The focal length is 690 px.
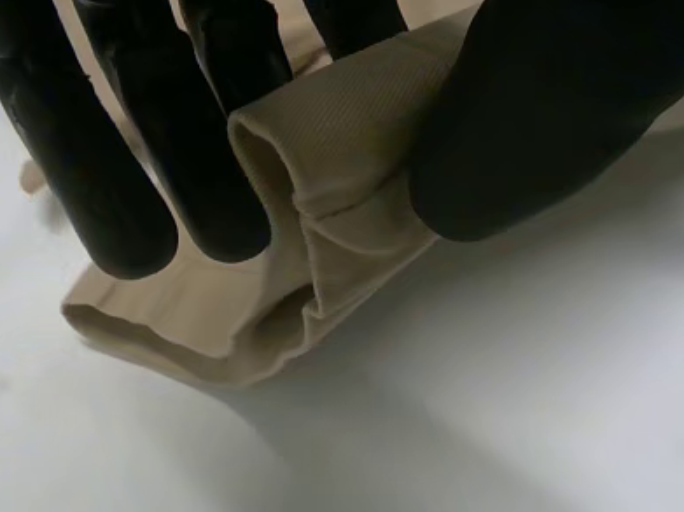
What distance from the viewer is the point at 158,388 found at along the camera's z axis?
0.933 feet

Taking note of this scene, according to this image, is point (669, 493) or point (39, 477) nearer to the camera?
point (669, 493)

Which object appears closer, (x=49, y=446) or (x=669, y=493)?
(x=669, y=493)

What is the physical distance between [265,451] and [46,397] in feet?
0.38

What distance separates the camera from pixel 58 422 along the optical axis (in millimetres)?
291

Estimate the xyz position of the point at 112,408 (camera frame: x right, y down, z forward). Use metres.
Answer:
(-0.097, 0.065, 0.286)

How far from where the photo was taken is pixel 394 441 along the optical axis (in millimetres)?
238

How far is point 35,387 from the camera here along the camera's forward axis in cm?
30.8

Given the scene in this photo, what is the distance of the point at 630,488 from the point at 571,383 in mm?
37

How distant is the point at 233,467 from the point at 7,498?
0.10 metres

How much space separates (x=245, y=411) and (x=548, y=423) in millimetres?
111

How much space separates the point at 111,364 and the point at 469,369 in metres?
0.16

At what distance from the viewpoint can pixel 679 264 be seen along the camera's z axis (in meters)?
0.24

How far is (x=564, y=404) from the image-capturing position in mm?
227

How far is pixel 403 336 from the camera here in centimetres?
25.9

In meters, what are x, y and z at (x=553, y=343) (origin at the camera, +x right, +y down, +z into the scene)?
(0.073, 0.030, 0.240)

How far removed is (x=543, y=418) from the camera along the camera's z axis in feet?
0.74

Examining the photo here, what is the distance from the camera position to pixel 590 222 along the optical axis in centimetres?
26.1

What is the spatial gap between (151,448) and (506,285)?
152mm

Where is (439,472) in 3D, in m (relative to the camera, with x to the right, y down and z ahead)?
(0.032, 0.072, 0.227)
